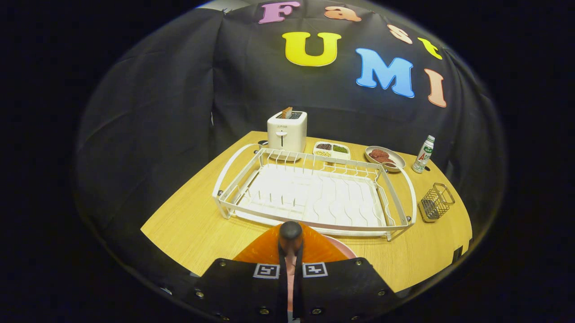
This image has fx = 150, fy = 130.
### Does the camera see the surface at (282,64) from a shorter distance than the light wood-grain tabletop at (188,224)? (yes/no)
no

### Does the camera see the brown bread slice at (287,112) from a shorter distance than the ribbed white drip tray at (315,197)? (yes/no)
no

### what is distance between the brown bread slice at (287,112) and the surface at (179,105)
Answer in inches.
23.5in

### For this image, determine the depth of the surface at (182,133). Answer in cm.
62.6cm

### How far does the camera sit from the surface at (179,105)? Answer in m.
0.536m

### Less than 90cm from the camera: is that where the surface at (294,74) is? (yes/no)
yes

